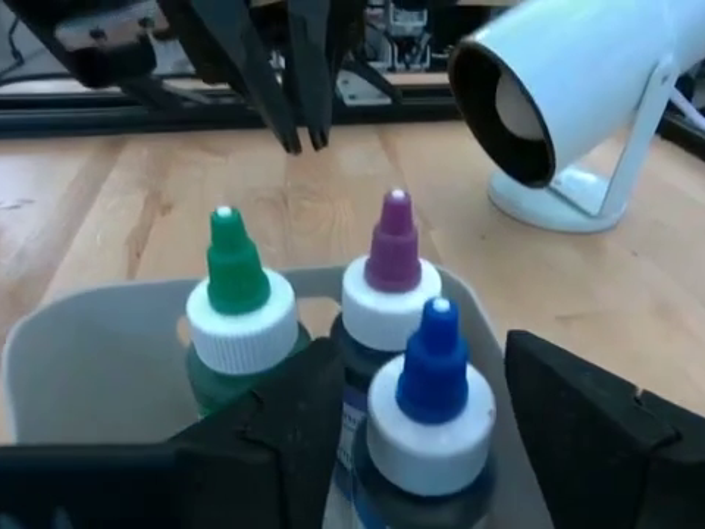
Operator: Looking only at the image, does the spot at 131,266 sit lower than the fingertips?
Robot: no
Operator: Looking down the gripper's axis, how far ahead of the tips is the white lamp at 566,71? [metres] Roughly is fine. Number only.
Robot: 0.19
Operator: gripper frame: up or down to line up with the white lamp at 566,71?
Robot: up
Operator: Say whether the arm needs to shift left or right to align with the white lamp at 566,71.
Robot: right
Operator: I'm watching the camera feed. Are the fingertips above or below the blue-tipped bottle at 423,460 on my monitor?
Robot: above
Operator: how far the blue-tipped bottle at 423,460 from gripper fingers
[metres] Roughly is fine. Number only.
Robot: 0.03
